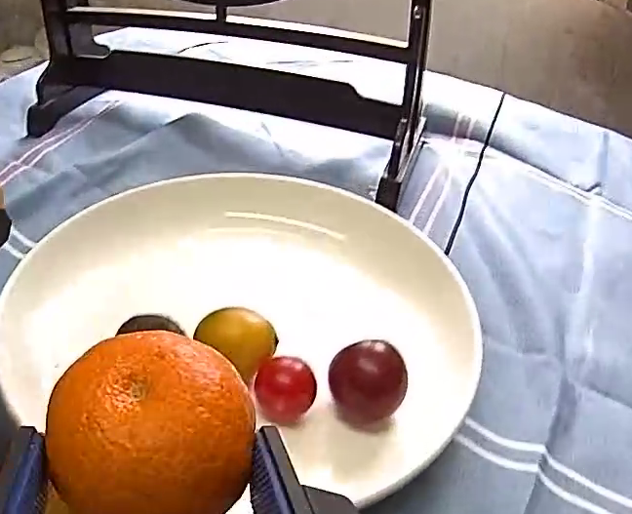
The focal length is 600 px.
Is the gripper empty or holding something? The gripper is holding something between its jaws.
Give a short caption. Gripper holding an orange fruit over a plate
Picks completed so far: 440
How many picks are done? 440 picks
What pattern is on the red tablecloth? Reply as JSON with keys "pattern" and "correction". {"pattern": "stripes", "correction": "The tablecloth is light blue, not red."}
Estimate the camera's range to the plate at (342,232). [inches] The depth is 15.3 inches.
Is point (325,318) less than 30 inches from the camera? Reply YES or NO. YES
